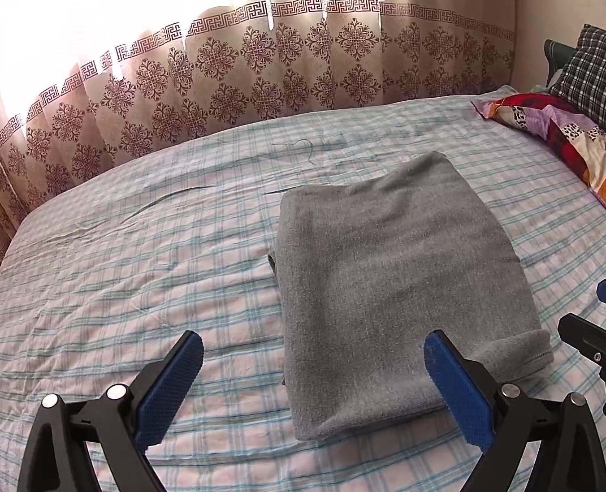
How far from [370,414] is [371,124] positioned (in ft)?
1.722

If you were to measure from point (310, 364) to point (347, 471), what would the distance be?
0.091 m

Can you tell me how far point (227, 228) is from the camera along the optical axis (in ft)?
1.185

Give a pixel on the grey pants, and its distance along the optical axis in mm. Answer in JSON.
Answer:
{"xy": [400, 286], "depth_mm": 213}

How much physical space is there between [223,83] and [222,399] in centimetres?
81.7

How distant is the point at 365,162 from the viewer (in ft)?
1.420

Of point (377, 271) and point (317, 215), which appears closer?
point (377, 271)

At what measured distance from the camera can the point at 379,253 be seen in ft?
0.800

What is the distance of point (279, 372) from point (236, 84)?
2.633ft

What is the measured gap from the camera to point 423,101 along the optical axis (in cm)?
57.1

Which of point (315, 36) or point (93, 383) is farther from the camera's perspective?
point (315, 36)

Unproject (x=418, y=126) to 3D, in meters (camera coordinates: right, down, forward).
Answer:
(0.237, -0.251, 0.498)

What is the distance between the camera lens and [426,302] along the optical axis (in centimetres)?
20.1

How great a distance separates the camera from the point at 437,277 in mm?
213

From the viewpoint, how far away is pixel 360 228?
26.3 cm

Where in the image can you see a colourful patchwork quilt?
(592, 151)

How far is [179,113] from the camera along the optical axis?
71.8 cm

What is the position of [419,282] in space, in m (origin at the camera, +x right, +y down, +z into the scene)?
(0.096, 0.029, 0.212)

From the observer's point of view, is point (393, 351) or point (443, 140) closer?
point (393, 351)

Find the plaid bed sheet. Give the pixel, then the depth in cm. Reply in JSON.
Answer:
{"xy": [135, 277], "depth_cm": 31.5}

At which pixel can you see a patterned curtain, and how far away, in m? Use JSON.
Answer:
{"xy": [225, 79], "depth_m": 0.701}
